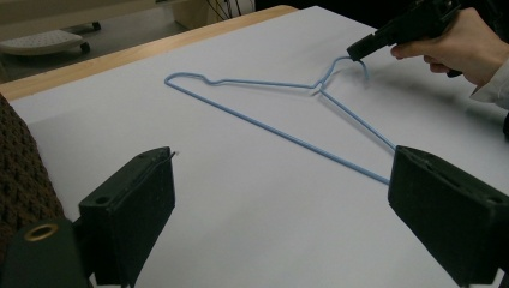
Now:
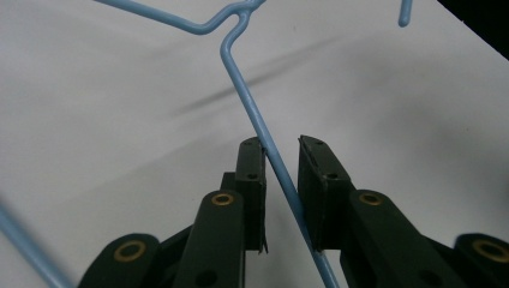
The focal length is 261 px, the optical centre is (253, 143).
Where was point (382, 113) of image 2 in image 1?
[386, 92]
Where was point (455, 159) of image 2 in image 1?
[428, 102]
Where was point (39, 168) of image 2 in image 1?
[274, 124]
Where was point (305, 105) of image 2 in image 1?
[350, 95]
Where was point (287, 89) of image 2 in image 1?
[341, 92]
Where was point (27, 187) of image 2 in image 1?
[274, 128]
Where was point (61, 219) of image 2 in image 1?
[288, 133]
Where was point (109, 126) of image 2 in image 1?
[287, 112]
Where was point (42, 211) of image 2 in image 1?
[282, 132]
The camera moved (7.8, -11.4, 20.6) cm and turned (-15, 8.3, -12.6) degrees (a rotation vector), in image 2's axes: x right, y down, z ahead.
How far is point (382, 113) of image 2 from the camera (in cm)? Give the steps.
Same point in image 1: (386, 92)
Lens distortion: small
Corrected for the turn = (386, 92) rotated by (15, -8.3, 12.6) degrees = (364, 50)
Disparity in y = 50 - 113 = -63 px
Pixels from centre = 50 - 143 = -93 px
Depth = (focal length * move down - pixels from centre * move ahead) / disparity = (261 * (-11.4) - (-93) * 20.6) / (-63) = (-2975.4 - (-1915.8)) / (-63) = -1059.6 / (-63) = 16.8 cm
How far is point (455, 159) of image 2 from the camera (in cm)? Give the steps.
Same point in image 1: (428, 102)
Lens distortion: small
Corrected for the turn = (428, 102) rotated by (15, -8.3, 12.6) degrees = (397, 70)
Disparity in y = 70 - 159 = -89 px
Pixels from centre = 70 - 143 = -73 px
Depth = (focal length * move down - pixels from centre * move ahead) / disparity = (261 * (-11.4) - (-73) * 20.6) / (-89) = (-2975.4 - (-1503.8)) / (-89) = -1471.6 / (-89) = 16.5 cm
